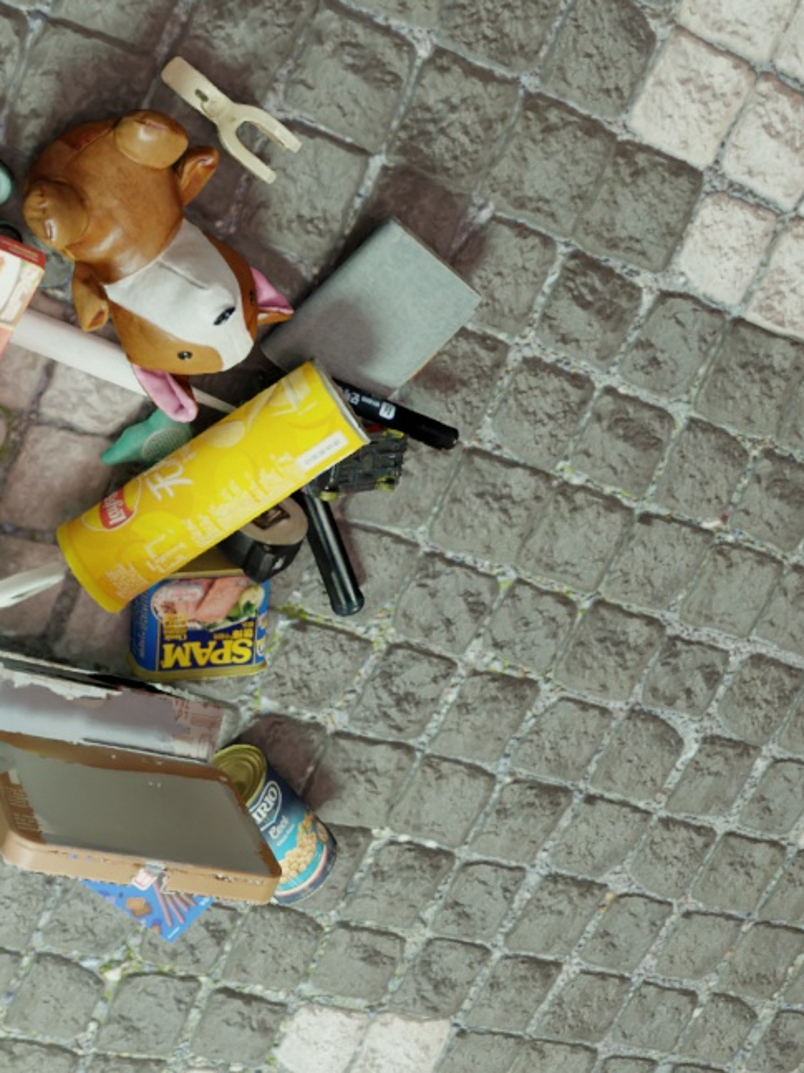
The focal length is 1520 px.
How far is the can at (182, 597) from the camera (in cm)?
110.3
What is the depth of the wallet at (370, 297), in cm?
106.6
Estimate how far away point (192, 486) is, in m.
0.99
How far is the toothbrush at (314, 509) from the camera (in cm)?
110.4
